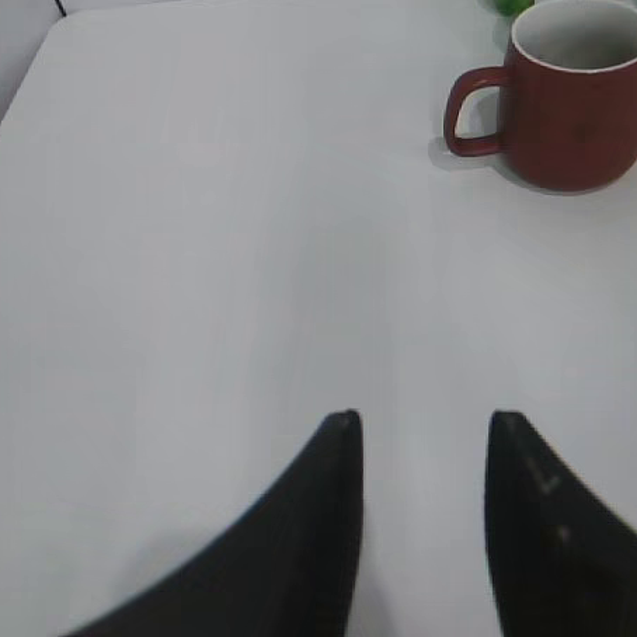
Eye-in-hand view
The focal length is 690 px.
How far above or below the gripper's pointing line does the red cup at pixel (578, 76) sit in the in-hand camera? 4 cm up.
How far from the camera would you say the red cup at pixel (578, 76) is? 34 cm.
Which way should the end effector shift to line up with the red cup at pixel (578, 76), left or right? Right.
